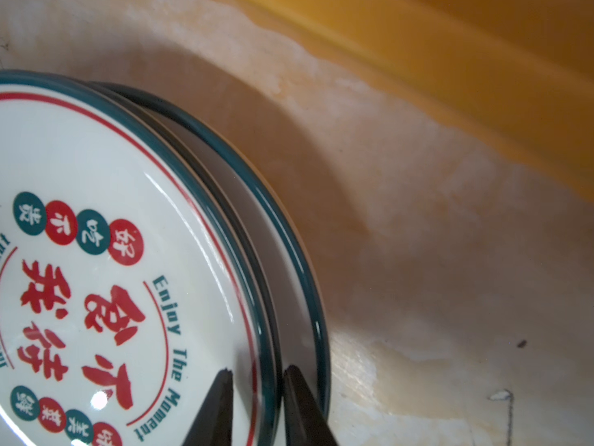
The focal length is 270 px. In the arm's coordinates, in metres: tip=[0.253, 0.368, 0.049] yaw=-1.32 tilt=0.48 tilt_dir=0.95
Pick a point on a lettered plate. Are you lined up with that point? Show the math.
Lettered plate: pixel (69, 244)
Spot straight below the gripper: (254, 382)
Offset right in the picture ≈ -0.079 m
Offset up in the picture ≈ 0.042 m
Picture right, in the arm's axes = (cos(yaw), sin(yaw)) = (cos(-1.32), sin(-1.32)) = (0.248, -0.969)
Picture up, in the arm's axes = (-sin(yaw), cos(yaw)) = (0.969, 0.248)
Move = offset right × picture right + offset up × picture up = -0.079 × (0.248, -0.969) + 0.042 × (0.969, 0.248) = (0.021, 0.087) m
New position = tip + move = (0.253, 0.368) + (0.021, 0.087) = (0.274, 0.455) m
Distance to move = √(0.021² + 0.087²) = 0.089 m
Lined up (within 0.02 m)? 0.089 ≥ 0.02, so no
